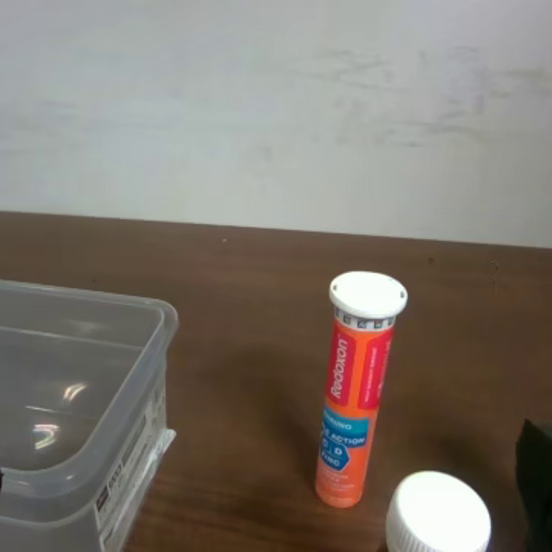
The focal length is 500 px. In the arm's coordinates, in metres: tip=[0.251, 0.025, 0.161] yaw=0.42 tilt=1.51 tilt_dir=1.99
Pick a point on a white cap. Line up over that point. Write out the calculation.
White cap: at (437, 522)
Going straight down, the gripper lands: below the picture
Gap right in the picture ≈ 0.060 m
Gap up in the picture ≈ 0.029 m
Picture right, in the arm's axes = (cos(yaw), sin(yaw)) = (cos(0.42), sin(0.42)) = (0.913, 0.408)
Picture up, in the arm's axes = (-sin(yaw), cos(yaw)) = (-0.408, 0.913)
Move = gap right × picture right + gap up × picture up = 0.060 × (0.913, 0.408) + 0.029 × (-0.408, 0.913) = (0.043, 0.051) m
Target = tip + move = (0.251, 0.025) + (0.043, 0.051) = (0.294, 0.076) m
Distance to move = √(0.043² + 0.051²) = 0.067 m
Lined up to begin with (within 0.02 m)? 0.067 ≥ 0.02, so no
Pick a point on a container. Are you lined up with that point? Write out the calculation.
Container: at (370, 298)
Going straight down, the gripper lands: below the picture
Gap right in the picture ≈ 0.057 m
Gap up in the picture ≈ 0.121 m
Picture right, in the arm's axes = (cos(yaw), sin(yaw)) = (cos(0.42), sin(0.42)) = (0.913, 0.408)
Picture up, in the arm's axes = (-sin(yaw), cos(yaw)) = (-0.408, 0.913)
Move = gap right × picture right + gap up × picture up = 0.057 × (0.913, 0.408) + 0.121 × (-0.408, 0.913) = (0.003, 0.134) m
Target = tip + move = (0.251, 0.025) + (0.003, 0.134) = (0.254, 0.159) m
Distance to move = √(0.003² + 0.134²) = 0.134 m
Lined up (within 0.02 m)? 0.134 ≥ 0.02, so no
